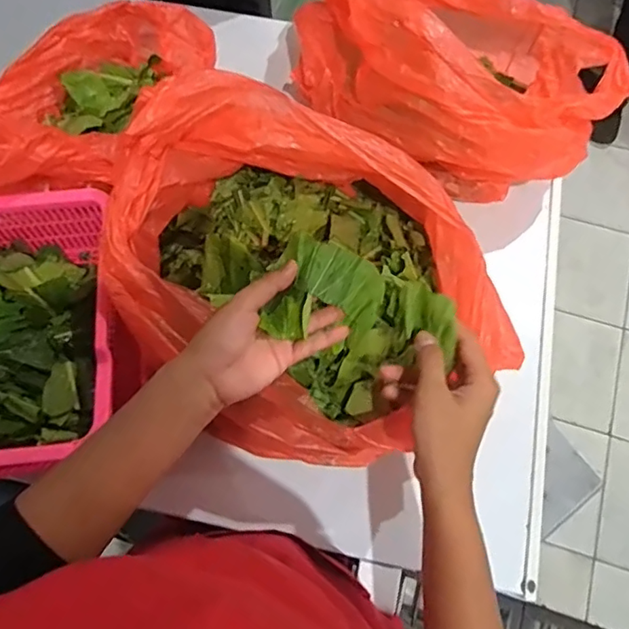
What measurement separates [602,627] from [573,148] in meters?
1.266

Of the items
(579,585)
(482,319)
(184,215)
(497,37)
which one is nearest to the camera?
(482,319)

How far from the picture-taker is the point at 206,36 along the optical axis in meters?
0.676

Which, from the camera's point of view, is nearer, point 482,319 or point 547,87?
point 482,319

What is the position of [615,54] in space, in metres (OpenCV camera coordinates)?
(0.323, -0.279, 0.562)

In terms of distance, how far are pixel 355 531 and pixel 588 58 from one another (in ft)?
1.862

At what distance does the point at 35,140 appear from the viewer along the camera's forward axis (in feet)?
1.746

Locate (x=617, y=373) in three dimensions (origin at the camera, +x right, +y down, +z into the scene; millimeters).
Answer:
(840, 162, 1485)

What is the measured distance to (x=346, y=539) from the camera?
55.2 cm

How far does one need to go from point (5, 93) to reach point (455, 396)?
1.963 ft

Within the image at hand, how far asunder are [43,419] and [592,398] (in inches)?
54.44

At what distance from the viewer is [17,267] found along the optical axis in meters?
0.591

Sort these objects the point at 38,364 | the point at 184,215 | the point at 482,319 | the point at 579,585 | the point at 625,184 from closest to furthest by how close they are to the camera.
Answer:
the point at 482,319, the point at 38,364, the point at 184,215, the point at 579,585, the point at 625,184

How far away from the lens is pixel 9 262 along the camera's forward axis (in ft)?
1.934

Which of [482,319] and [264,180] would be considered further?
[264,180]

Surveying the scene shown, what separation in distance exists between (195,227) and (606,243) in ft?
4.551

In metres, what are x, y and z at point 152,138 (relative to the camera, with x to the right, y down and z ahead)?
(-0.146, -0.159, 0.483)

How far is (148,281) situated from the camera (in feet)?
1.637

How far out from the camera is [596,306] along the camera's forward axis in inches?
60.42

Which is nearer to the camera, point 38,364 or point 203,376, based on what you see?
point 203,376

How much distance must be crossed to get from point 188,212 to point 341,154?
20.0 cm

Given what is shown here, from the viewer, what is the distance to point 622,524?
53.23 inches

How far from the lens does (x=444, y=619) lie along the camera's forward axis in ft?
1.259
